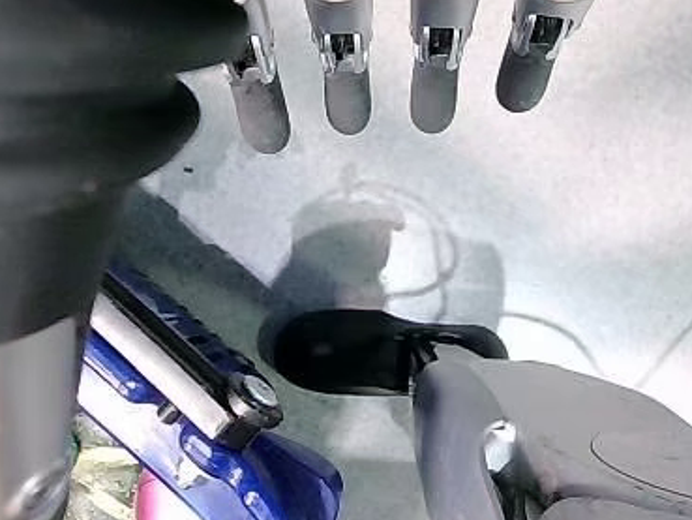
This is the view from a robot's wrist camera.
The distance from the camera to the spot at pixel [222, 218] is 54.2 cm.
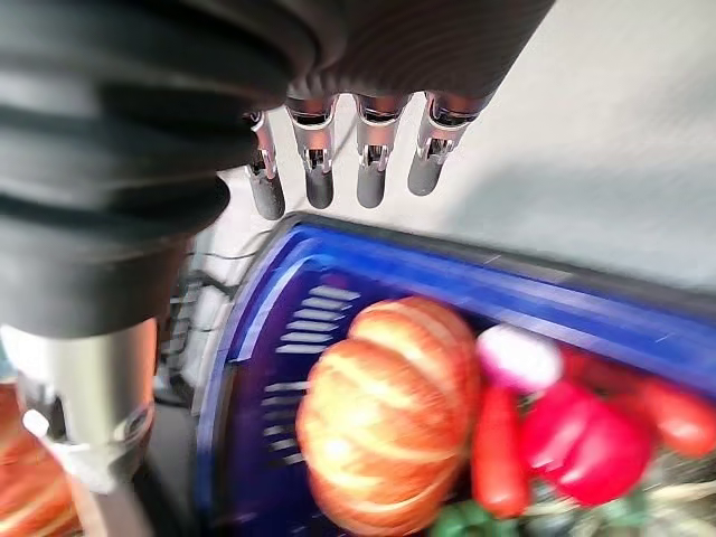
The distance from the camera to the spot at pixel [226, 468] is 34.8 cm.
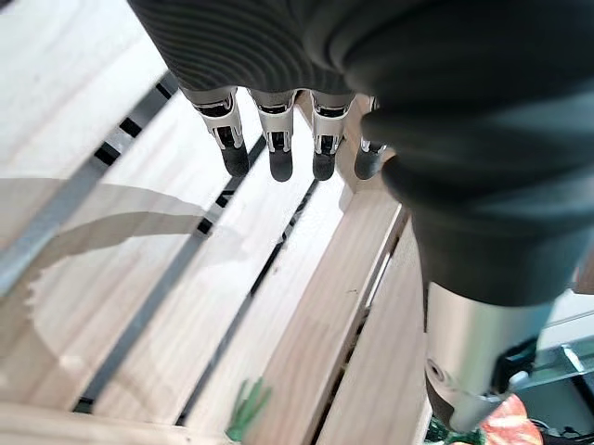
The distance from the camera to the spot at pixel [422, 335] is 23.9 cm.
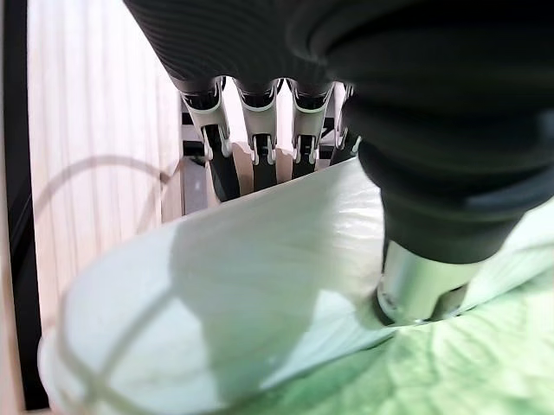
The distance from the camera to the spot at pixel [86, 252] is 12.9 cm.
